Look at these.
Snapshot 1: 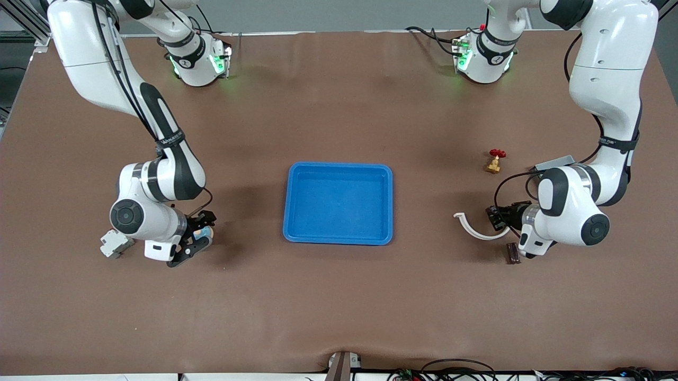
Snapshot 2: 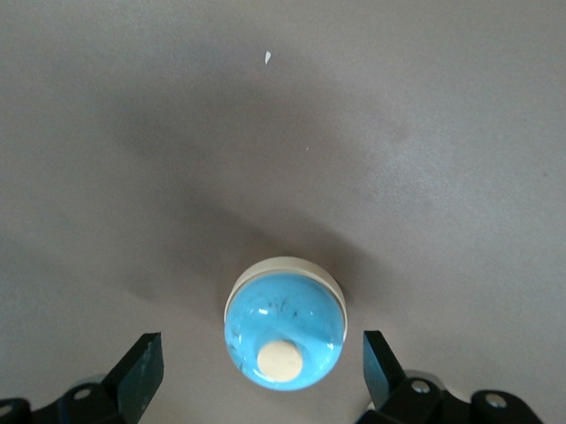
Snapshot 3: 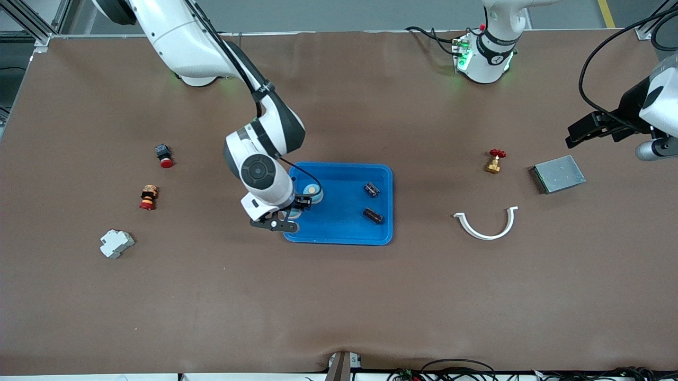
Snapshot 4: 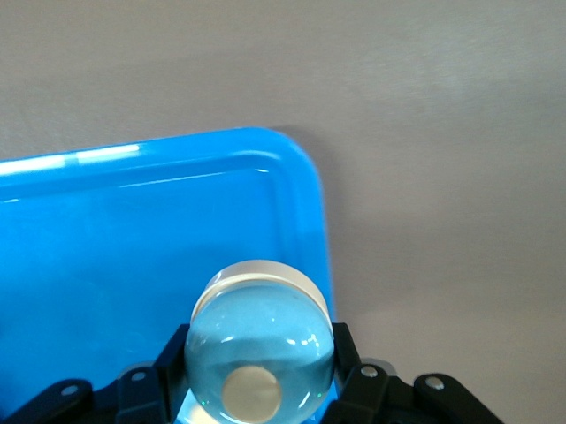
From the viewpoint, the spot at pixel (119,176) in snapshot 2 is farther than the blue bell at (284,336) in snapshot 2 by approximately 30 mm.
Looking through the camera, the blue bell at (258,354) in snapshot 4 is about 114 mm away.
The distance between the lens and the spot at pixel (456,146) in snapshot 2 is 159 mm.
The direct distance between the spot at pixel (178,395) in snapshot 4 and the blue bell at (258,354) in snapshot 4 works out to 40 mm.
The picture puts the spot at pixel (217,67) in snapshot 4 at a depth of 197 mm.
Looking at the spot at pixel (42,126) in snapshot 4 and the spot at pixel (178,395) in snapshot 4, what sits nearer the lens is the spot at pixel (178,395) in snapshot 4.
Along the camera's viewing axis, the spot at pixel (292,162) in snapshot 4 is 175 mm out.
